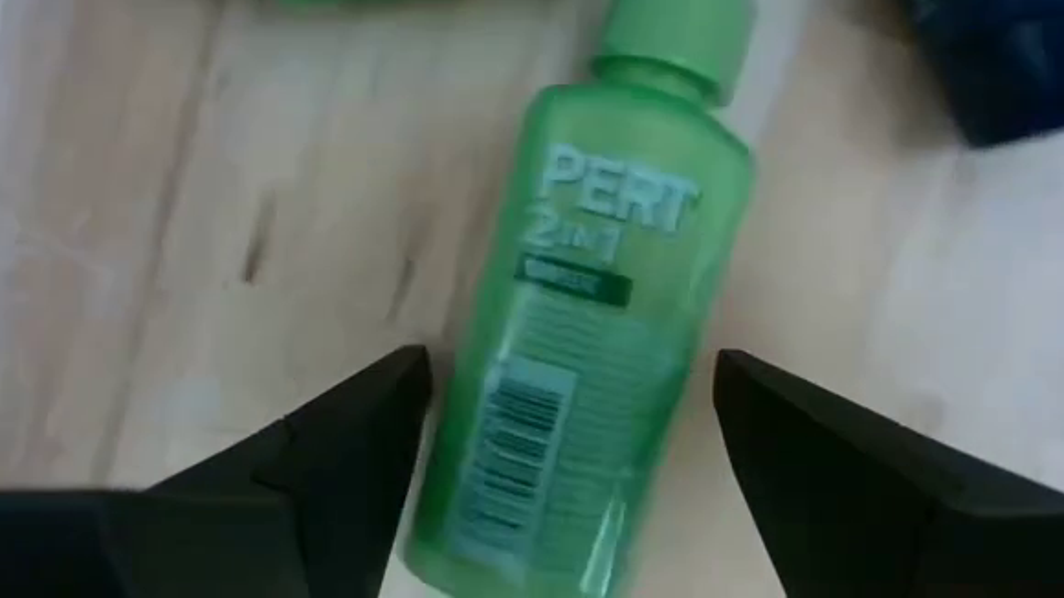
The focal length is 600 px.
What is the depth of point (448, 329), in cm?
10.8
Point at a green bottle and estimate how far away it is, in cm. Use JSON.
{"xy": [589, 305], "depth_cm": 8.2}
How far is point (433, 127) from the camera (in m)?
0.104
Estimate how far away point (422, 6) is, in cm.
10.2
